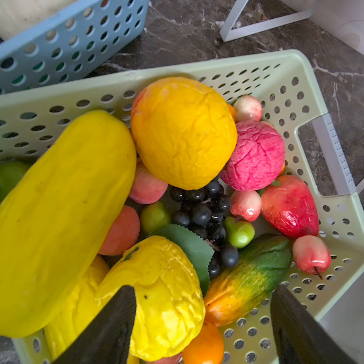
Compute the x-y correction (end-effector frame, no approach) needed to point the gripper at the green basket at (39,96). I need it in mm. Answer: left: 87 millimetres and up: 77 millimetres
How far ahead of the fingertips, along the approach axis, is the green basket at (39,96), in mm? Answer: 58 millimetres
